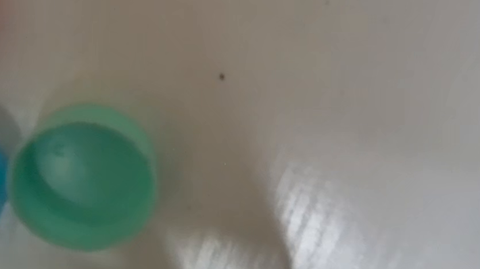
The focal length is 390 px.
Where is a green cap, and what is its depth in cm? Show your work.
Location: (84, 179)
Edge pixels: (42, 237), (133, 121)
Apparent span = √((133 − 42)² + (237 − 121)²) = 147 px
Physical span ≈ 2.9 cm
Depth = focal length × physical span / apparent span = 390 × 2.9 / 147 = 7.7 cm
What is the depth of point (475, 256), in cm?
10.2
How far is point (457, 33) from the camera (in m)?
0.08
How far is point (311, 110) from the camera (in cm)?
7.9
